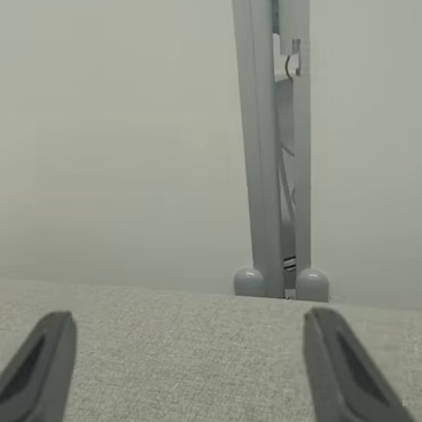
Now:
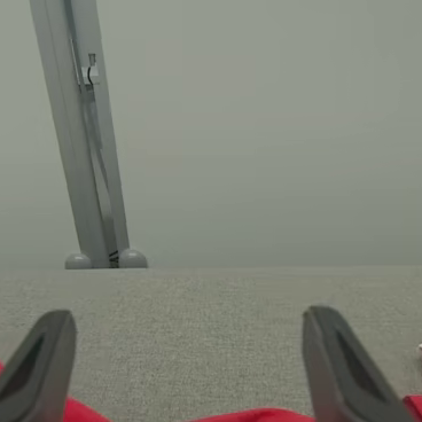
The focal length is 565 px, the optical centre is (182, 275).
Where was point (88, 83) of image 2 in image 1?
[287, 76]
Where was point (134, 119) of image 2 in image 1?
[337, 120]
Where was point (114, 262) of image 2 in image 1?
[289, 280]
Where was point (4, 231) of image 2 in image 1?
[171, 238]
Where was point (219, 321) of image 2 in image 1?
out of view
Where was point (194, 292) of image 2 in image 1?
out of view
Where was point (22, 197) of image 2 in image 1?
[195, 203]
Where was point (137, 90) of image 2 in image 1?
[345, 84]
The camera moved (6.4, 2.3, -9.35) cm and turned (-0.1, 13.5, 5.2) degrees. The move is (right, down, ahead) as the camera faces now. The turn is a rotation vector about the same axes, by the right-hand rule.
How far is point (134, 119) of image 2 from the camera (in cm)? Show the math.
Same point in image 1: (337, 120)
Lens distortion: small
Without the rotation = (337, 120) rotated by (0.1, -13.5, -5.2) degrees = (186, 117)
Parallax in x = 186 - 134 = 52 px
Pixels from centre = 186 - 182 = 4 px
Depth = (focal length * move right - pixels from centre * move ahead) / parallax = (565 * 6.4 - 4 * (-9.35)) / 52 = (3616 - (-37.4)) / 52 = 3653.4 / 52 = 70.3 cm
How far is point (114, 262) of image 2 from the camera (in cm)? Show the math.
Same point in image 1: (289, 280)
Lens distortion: small
Without the rotation = (289, 280) rotated by (0.1, -13.5, -5.2) degrees = (155, 275)
Parallax in x = 155 - 114 = 41 px
Pixels from centre = 155 - 182 = -27 px
Depth = (focal length * move right - pixels from centre * move ahead) / parallax = (565 * 6.4 - (-27) * (-9.35)) / 41 = (3616 - 252.45) / 41 = 3363.55 / 41 = 82.0 cm
